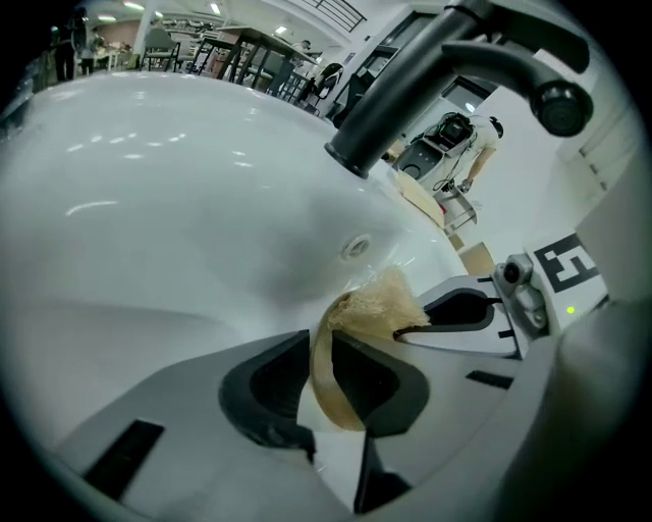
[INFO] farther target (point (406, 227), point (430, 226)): point (430, 226)
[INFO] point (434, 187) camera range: 50.0 inches
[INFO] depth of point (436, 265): 8.3 inches
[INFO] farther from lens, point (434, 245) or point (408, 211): point (434, 245)
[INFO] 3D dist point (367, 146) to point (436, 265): 8.2 inches
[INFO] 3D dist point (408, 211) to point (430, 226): 3.9 inches
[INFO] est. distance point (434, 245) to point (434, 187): 61.2 inches
